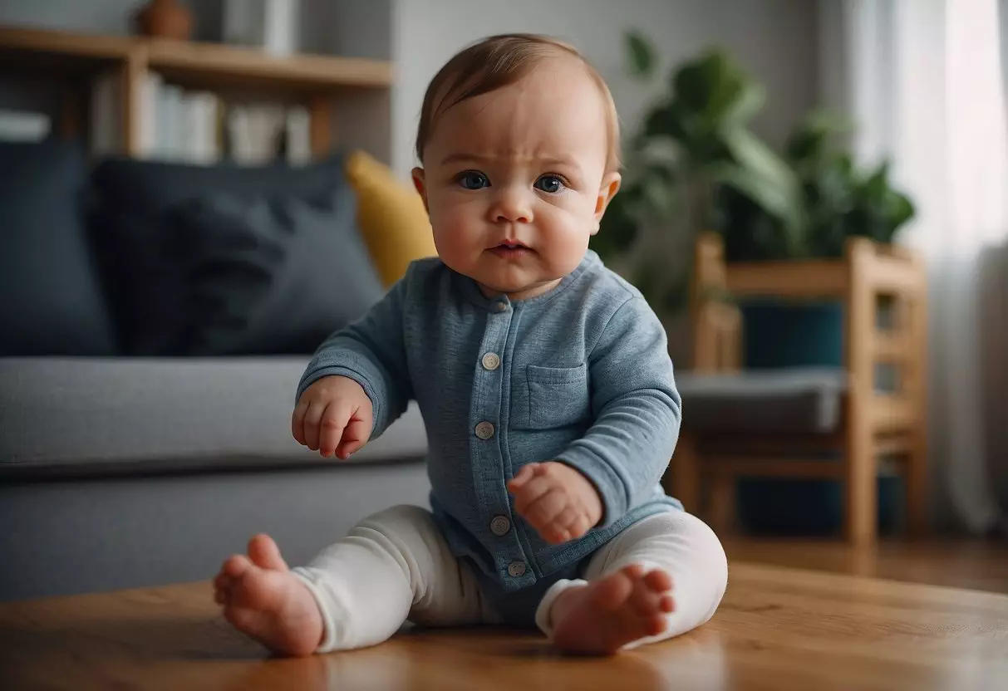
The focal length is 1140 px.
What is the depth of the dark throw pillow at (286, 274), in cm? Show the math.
Endpoints: (178, 272), (375, 272)
True size ≈ 31.9 cm
Apparent size = 375 − 178 = 197 px
Distance = focal length × true size ÷ apparent size = 1140 × 31.9 ÷ 197 = 184.6 cm
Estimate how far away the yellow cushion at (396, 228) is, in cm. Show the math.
Endpoints: (353, 151), (403, 276)
True size ≈ 24.6 cm
Apparent size = √((403 − 353)² + (276 − 151)²) = 135 px
Distance = focal length × true size ÷ apparent size = 1140 × 24.6 ÷ 135 = 207.7 cm
